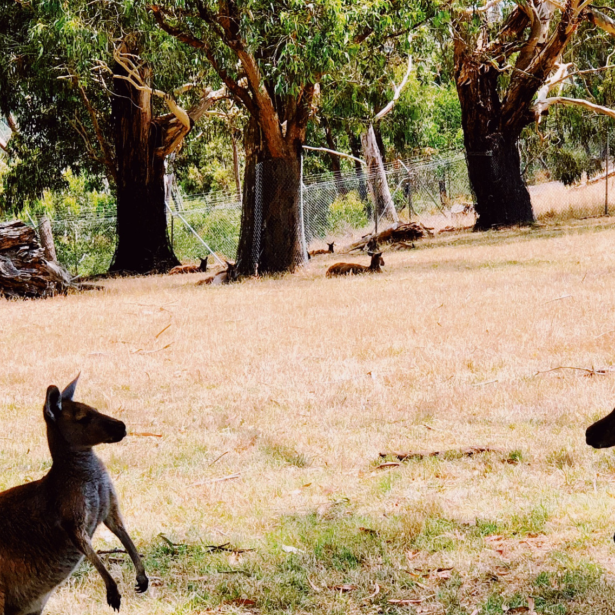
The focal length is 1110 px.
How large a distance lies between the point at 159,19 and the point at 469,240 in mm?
8303

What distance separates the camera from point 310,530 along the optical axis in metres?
5.75

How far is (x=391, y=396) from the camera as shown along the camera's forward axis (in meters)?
8.35

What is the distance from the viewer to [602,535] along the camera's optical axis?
17.4ft

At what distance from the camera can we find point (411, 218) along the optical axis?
30.8 metres

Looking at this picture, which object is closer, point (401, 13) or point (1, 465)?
point (1, 465)

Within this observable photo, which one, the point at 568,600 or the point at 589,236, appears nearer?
the point at 568,600

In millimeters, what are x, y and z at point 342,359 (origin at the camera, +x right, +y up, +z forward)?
(307, -463, 9809)

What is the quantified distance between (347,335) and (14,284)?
8.50 m

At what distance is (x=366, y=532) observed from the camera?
5.65 meters

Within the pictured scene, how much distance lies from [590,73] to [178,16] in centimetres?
1429

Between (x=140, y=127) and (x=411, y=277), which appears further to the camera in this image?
(x=140, y=127)

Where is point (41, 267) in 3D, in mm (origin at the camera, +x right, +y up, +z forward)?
(-4210, 626, 18179)

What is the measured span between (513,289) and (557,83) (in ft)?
55.7

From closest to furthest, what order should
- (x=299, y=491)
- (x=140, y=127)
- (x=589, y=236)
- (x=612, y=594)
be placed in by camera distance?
(x=612, y=594), (x=299, y=491), (x=589, y=236), (x=140, y=127)

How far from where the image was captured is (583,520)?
218 inches

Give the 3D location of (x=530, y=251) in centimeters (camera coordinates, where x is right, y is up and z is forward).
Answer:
(379, 95, 1872)

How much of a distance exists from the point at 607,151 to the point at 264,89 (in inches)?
451

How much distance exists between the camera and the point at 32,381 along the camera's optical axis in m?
9.77

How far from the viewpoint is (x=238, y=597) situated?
498 centimetres

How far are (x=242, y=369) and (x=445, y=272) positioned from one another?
7588 mm

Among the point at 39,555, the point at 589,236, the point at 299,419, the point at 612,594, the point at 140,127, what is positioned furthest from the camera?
the point at 140,127

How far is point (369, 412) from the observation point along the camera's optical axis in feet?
26.1
